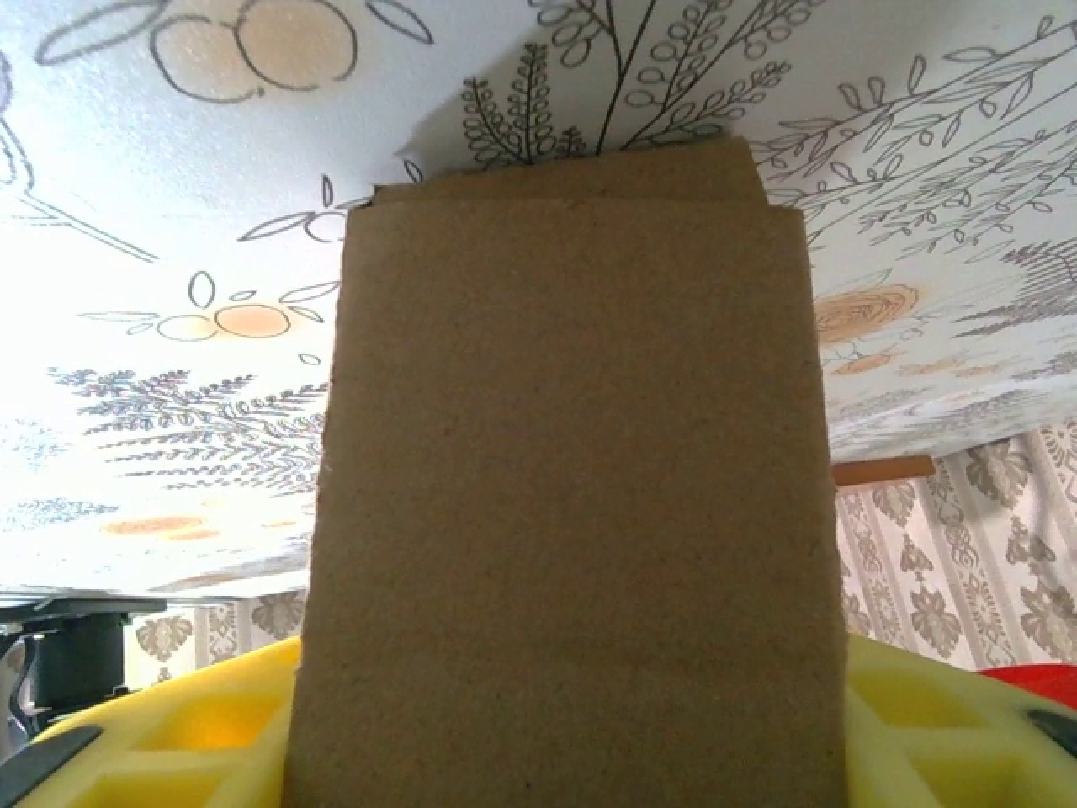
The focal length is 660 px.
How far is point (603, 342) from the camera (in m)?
0.064
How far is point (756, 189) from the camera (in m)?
0.073
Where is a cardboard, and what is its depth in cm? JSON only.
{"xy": [574, 601], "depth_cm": 5.9}
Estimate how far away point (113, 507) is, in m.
0.214
